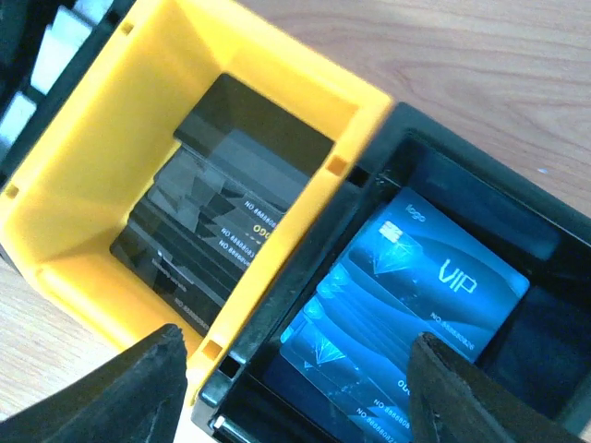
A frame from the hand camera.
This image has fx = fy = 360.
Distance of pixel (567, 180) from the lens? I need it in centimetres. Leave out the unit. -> 20.4
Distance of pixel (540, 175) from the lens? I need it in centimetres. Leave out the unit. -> 20.6
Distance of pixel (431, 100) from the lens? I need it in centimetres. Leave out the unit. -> 21.6
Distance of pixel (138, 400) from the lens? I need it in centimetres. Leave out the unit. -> 6.7
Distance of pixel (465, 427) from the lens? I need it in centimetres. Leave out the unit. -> 6.1
